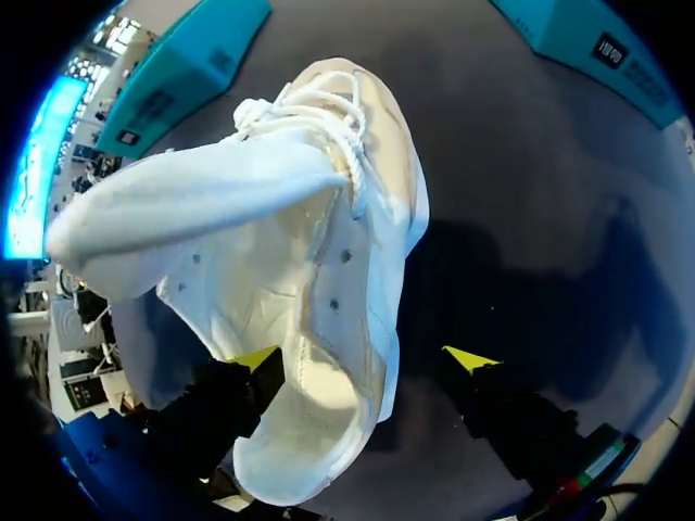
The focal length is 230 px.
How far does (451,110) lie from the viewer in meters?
0.148

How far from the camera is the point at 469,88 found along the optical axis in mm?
142

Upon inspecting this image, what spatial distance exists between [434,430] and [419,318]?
108mm

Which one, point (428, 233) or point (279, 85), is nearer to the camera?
point (428, 233)

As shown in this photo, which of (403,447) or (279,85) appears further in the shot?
(279,85)

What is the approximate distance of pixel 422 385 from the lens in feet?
0.520

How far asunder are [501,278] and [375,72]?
0.217 metres

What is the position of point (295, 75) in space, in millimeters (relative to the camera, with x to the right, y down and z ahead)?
(-75, -215, 181)

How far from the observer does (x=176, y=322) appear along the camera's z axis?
23.1 cm

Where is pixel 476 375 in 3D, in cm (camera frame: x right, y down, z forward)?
(4.3, 4.1, 7.2)

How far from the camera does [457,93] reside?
14.6cm

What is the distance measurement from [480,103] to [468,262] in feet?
0.463

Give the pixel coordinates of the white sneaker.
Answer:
(316, 217)

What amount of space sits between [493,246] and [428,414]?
0.471 ft

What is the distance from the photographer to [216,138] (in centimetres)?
20.9

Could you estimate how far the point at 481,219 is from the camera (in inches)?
5.80

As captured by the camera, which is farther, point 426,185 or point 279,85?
point 279,85

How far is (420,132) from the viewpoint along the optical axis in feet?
0.510
